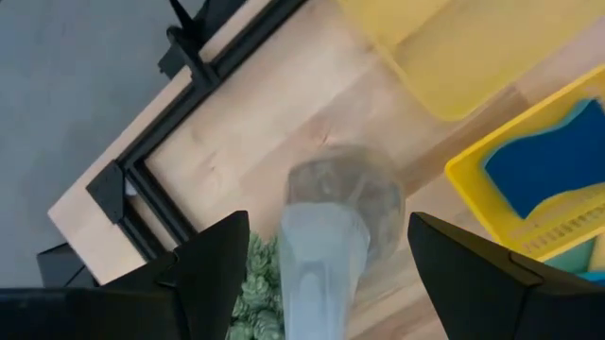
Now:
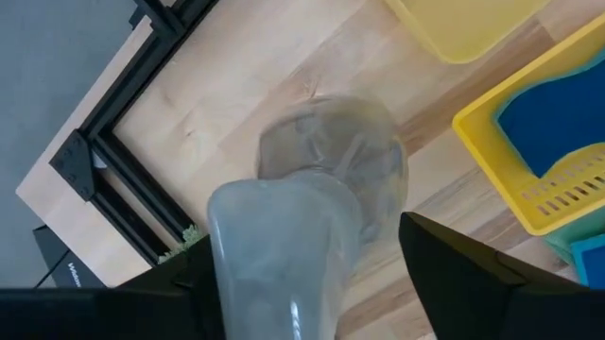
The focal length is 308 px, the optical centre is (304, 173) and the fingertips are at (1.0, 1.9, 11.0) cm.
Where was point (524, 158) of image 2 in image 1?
[509, 201]
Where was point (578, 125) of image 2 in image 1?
[554, 174]
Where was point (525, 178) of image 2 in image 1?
[510, 219]
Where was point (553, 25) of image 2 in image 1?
[529, 91]
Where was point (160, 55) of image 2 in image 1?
[194, 100]
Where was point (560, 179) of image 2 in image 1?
[541, 221]
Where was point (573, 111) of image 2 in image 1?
[549, 162]
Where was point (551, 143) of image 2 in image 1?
[532, 188]
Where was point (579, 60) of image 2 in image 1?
[552, 121]
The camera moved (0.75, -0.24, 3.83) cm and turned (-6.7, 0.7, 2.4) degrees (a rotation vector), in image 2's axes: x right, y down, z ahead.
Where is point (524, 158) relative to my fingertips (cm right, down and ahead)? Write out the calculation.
Same point in image 1: (509, 201)
Lens distortion: small
Without the rotation = (509, 201) rotated by (6.7, -0.7, -2.4) degrees = (503, 156)
Shift in x = 503 - 524 = -21 px
Pixels from centre = 503 - 304 = 199 px
Depth = (focal length * move right - pixels from centre * move ahead) / shift = (308 * 0.75 - 199 * 3.83) / (-21) = (231 - 762.17) / (-21) = -531.17 / (-21) = 25.3 cm
Right of the camera: about 18.3 cm
Down from the camera: about -1.2 cm
From the fingertips = (right, down, depth) - fingertips = (18.3, -1.2, 25.3) - (1.0, 1.9, 11.0) = (17.3, -3.1, 14.3) cm
If I closed now, would that point be between the fingertips? no
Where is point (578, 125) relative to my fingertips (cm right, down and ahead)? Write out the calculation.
Same point in image 1: (554, 174)
Lens distortion: small
Without the rotation = (554, 174) rotated by (6.7, -0.7, -2.4) degrees = (549, 128)
Shift in x = 549 - 578 = -29 px
Pixels from centre = 549 - 304 = 245 px
Depth = (focal length * move right - pixels from centre * move ahead) / shift = (308 * 0.75 - 245 * 3.83) / (-29) = (231 - 938.35) / (-29) = -707.35 / (-29) = 24.4 cm
Right of the camera: about 22.0 cm
Down from the camera: about -3.9 cm
From the fingertips = (right, down, depth) - fingertips = (22.0, -3.9, 24.4) - (1.0, 1.9, 11.0) = (21.0, -5.8, 13.4) cm
If I closed now, would that point be between the fingertips? no
